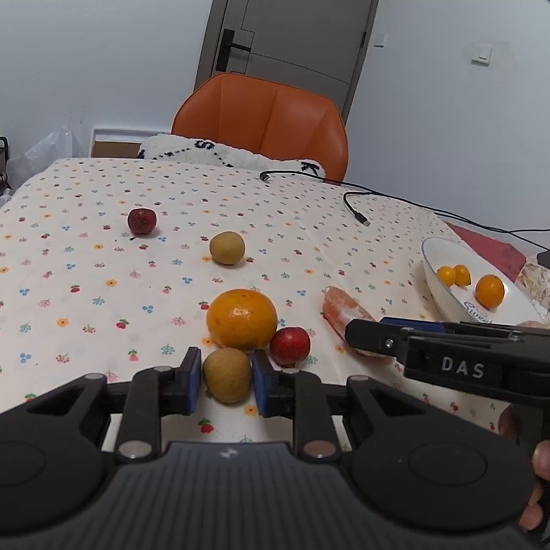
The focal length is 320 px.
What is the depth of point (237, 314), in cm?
16.4
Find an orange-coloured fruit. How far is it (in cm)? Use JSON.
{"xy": [462, 276], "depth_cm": 29.5}
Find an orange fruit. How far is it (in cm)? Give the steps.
Location: (241, 320)
Opposite edges: (206, 319), (277, 319)
Span in pixels = 277 - 206 = 71 px
Real span: about 3.9 cm
Depth = focal length * real span / span in pixels = 320 * 3.9 / 71 = 17.6 cm
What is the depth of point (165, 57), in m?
1.222
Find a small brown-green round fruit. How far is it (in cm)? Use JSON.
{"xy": [227, 373], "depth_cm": 14.4}
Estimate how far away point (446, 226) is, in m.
0.508
